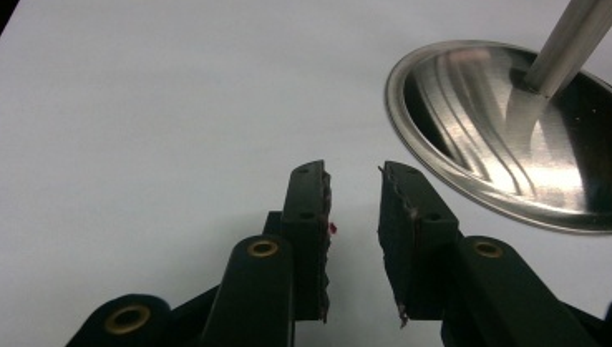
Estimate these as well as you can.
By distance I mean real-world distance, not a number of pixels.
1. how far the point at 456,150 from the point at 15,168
The point at 15,168 lies at a distance from the point at 456,150 of about 18.0 centimeters.
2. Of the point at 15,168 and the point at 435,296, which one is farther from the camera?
Of the point at 435,296 and the point at 15,168, the more remote from the camera is the point at 15,168.
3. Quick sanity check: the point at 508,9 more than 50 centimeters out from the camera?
no
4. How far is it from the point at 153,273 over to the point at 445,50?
In the real scene, the point at 153,273 and the point at 445,50 are separated by 19.2 centimeters, point to point.
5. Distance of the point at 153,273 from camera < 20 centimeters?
yes
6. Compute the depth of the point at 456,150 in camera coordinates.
The photo places the point at 456,150 at a depth of 15.6 centimeters.
